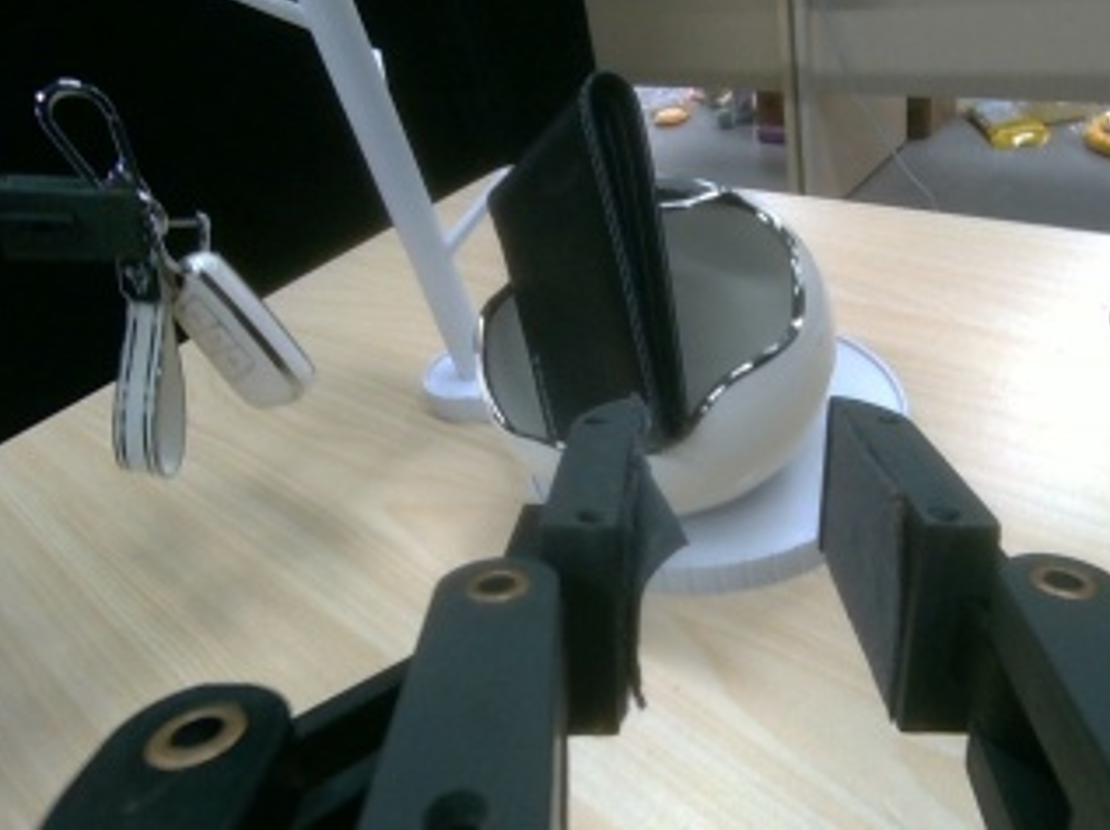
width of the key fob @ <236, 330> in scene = 3.2 cm
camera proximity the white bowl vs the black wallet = The black wallet
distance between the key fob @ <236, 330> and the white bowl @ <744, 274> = 20.3 cm
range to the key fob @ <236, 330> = 29.7 cm
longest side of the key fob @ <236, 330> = 6.5 cm
